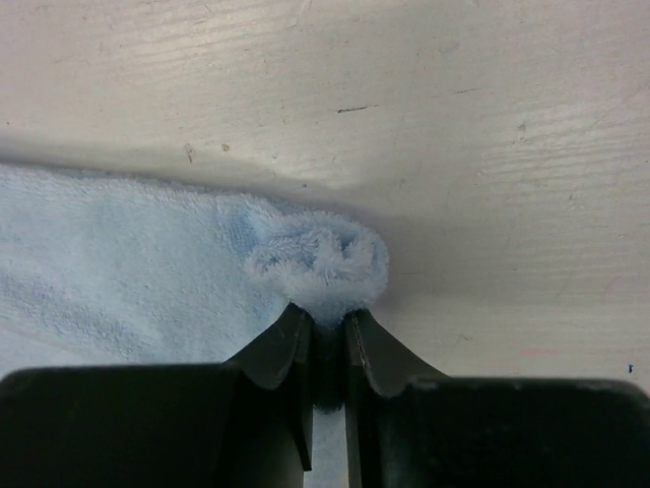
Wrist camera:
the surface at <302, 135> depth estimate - 13.4 centimetres
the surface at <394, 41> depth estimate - 11.5 centimetres
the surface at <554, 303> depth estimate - 14.4 centimetres
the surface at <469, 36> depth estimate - 11.0 centimetres
